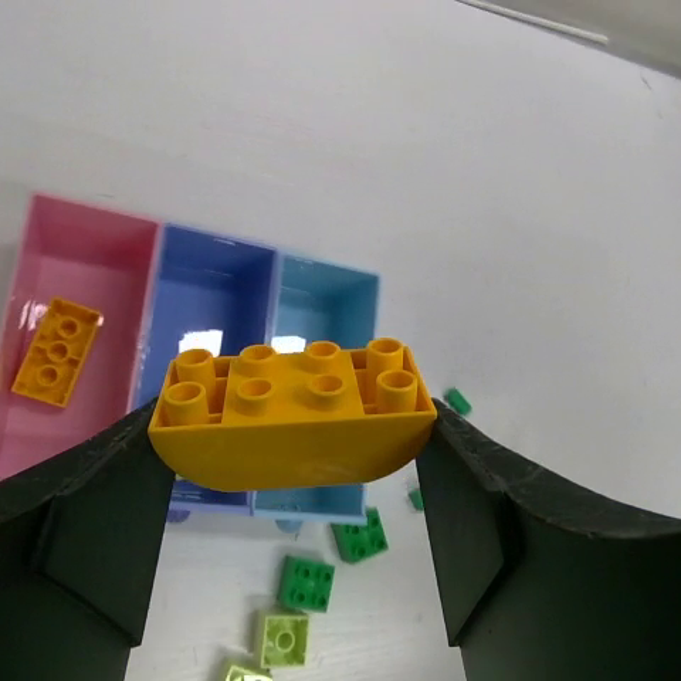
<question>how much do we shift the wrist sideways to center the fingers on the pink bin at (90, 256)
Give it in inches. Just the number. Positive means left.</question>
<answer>5.9</answer>
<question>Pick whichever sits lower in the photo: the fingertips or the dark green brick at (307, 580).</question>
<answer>the dark green brick at (307, 580)</answer>
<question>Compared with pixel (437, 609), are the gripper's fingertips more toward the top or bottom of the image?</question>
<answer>top</answer>
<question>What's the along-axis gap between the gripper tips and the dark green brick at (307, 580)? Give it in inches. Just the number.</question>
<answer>1.3</answer>
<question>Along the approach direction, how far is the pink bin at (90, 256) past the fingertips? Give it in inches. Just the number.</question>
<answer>8.2</answer>
